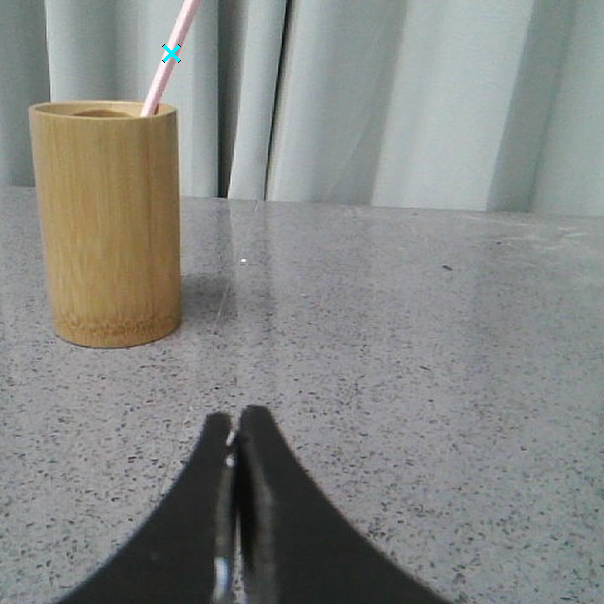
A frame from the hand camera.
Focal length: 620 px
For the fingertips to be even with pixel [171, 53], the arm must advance 28.9 cm.
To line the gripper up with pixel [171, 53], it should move 4.1 cm left and 7.1 cm up.
